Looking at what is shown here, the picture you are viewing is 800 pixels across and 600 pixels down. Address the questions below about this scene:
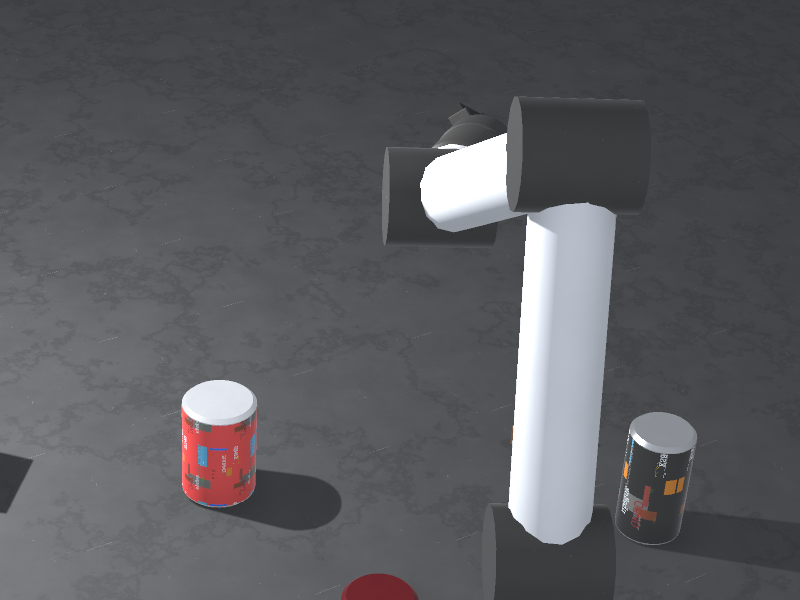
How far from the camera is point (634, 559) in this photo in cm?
175.8

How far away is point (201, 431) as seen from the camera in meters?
1.733

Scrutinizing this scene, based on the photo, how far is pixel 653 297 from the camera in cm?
217.5

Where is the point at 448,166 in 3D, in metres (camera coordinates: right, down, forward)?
(0.041, -0.114, 1.525)

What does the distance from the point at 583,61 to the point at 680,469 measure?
1.149 metres

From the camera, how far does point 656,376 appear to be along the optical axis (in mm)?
2031

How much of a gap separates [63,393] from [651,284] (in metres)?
0.736

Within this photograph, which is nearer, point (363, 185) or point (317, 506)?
point (317, 506)

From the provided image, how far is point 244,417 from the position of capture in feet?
5.696

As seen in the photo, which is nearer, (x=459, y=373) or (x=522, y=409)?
(x=522, y=409)

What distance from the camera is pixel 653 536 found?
176.6cm

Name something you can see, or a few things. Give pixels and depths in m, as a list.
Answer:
- can [219,443]: 1.737 m

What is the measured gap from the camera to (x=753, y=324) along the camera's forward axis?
2.137 m

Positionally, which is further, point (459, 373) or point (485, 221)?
point (459, 373)

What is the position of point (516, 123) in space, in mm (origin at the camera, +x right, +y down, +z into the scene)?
(89, -135, 1368)

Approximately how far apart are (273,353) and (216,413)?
0.294 meters

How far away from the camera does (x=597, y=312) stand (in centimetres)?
139.1

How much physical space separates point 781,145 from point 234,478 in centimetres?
112.5
